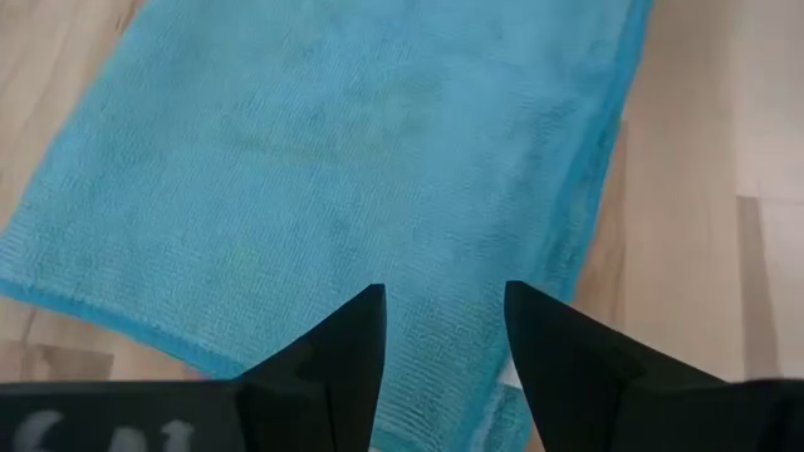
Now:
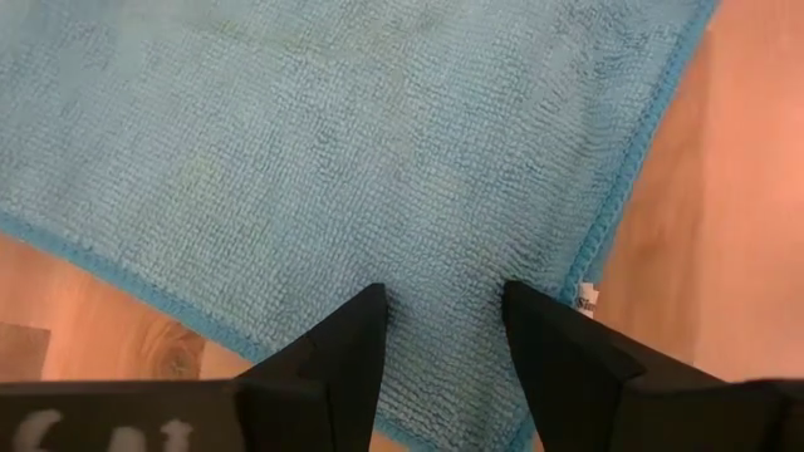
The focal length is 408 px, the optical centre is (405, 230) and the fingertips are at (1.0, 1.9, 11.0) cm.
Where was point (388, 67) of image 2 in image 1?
[383, 164]
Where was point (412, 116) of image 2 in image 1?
[405, 202]
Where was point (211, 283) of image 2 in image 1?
[257, 345]
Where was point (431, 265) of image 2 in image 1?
[429, 315]
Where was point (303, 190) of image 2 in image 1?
[324, 265]
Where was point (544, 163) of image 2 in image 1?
[509, 233]
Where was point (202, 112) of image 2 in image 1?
[239, 210]
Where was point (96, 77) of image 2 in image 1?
[151, 190]
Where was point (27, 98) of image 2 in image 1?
[101, 212]
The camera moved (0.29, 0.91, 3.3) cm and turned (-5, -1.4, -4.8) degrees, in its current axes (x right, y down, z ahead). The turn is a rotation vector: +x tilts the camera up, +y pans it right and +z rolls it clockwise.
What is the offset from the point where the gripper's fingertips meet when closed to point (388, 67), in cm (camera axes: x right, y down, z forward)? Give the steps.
In image 1: (383, 164)
Lens distortion: small
With the camera's turn undone = (383, 164) rotated by (5, 1.4, 4.8) degrees = (400, 126)
Disparity in y = 126 - 67 = 59 px
Pixels from centre = 126 - 230 = -104 px
Depth = (focal length * move down - pixels from centre * move ahead) / disparity = (408 * 0.91 - (-104) * 3.3) / 59 = (371.28 - (-343.2)) / 59 = 714.48 / 59 = 12.1 cm
Right of the camera = (x - centre x) * depth / focal length = (388 - 405) * 12.1 / 408 = -0.5 cm
Down from the camera = (y - centre y) * depth / focal length = (67 - 230) * 12.1 / 408 = -4.8 cm
Offset = (right, down, depth) - fingertips = (-0.5, -4.8, 12.1) - (1.0, 1.9, 11.0) = (-1.5, -6.7, 1.1) cm
Between the fingers? no
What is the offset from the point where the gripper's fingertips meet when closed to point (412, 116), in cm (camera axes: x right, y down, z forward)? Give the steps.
In image 1: (405, 202)
Lens distortion: small
With the camera's turn undone = (405, 202) rotated by (5, 1.4, 4.8) degrees = (419, 166)
Disparity in y = 166 - 116 = 50 px
Pixels from centre = 166 - 230 = -64 px
Depth = (focal length * move down - pixels from centre * move ahead) / disparity = (408 * 0.91 - (-64) * 3.3) / 50 = (371.28 - (-211.2)) / 50 = 582.48 / 50 = 11.6 cm
Right of the camera = (x - centre x) * depth / focal length = (412 - 405) * 11.6 / 408 = 0.2 cm
Down from the camera = (y - centre y) * depth / focal length = (116 - 230) * 11.6 / 408 = -3.2 cm
Offset = (right, down, depth) - fingertips = (0.2, -3.2, 11.6) - (1.0, 1.9, 11.0) = (-0.8, -5.1, 0.6) cm
Between the fingers? no
